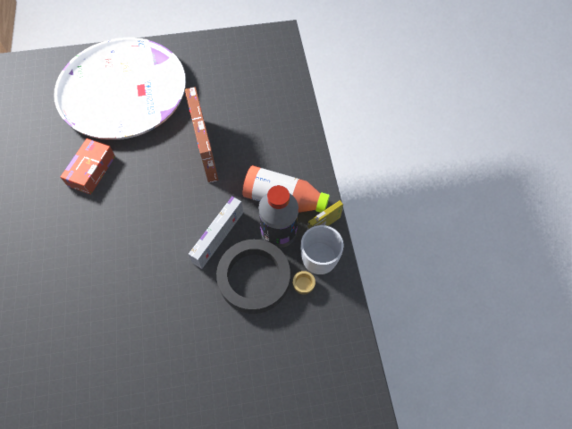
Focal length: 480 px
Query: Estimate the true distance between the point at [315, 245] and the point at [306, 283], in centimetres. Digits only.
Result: 6.4
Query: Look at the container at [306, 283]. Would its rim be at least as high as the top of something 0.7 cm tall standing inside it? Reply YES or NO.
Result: YES
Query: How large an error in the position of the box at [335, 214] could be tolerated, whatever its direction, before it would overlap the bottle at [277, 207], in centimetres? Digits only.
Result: 1.6
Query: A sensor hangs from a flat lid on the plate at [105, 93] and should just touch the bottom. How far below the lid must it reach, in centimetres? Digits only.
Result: 2.1
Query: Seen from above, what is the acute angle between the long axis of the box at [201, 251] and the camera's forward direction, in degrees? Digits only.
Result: 31
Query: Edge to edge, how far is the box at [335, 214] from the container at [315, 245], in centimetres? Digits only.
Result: 0.5
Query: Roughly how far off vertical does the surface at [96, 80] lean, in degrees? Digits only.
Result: 90
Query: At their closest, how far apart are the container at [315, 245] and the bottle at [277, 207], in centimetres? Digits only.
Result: 1.8
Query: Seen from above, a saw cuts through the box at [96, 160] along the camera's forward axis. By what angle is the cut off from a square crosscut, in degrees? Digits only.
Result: 69
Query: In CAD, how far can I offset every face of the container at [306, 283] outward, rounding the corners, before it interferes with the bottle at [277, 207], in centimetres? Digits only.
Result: 5.1
